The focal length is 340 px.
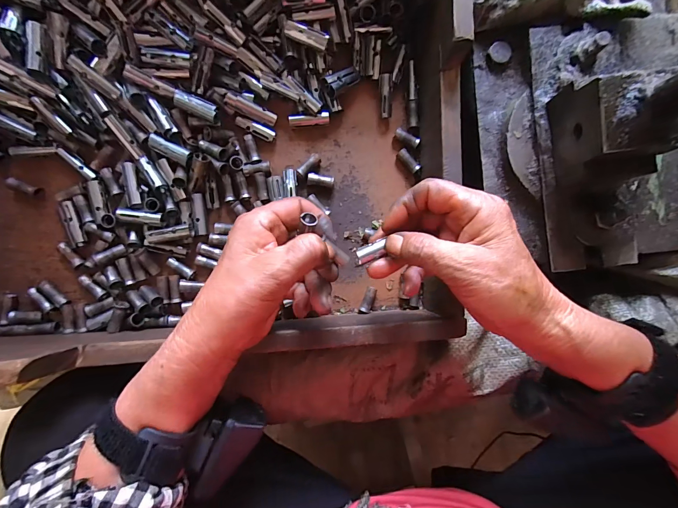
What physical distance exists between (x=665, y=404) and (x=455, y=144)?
0.218 m

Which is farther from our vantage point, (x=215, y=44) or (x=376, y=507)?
(x=376, y=507)

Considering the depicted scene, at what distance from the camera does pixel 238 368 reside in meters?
0.316

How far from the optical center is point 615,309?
0.332 meters

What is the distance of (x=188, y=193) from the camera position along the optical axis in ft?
0.984

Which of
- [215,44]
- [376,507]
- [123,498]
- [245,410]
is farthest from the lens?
[376,507]

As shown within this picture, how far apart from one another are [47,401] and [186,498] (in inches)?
6.08

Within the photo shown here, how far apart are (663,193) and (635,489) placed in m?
0.270

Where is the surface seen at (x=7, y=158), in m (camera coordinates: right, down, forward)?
(-0.283, -0.082, 0.292)

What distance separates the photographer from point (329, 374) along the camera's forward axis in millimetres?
326

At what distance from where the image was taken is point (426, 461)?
0.630 m

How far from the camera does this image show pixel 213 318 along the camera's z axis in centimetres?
20.3

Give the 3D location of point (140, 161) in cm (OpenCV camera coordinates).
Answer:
(-16.8, -7.8, 28.9)

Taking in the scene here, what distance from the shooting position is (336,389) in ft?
1.072

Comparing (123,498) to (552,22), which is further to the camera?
(552,22)

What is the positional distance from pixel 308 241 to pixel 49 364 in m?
0.202

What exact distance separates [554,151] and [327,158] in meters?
0.192

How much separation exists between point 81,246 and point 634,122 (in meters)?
0.424

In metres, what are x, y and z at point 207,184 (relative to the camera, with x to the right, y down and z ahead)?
(-0.117, -0.061, 0.303)

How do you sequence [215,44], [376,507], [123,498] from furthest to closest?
[376,507]
[215,44]
[123,498]

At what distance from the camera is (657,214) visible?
0.998 feet

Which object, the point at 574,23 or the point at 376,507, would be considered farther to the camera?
the point at 376,507

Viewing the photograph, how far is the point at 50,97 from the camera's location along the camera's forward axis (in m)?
0.274
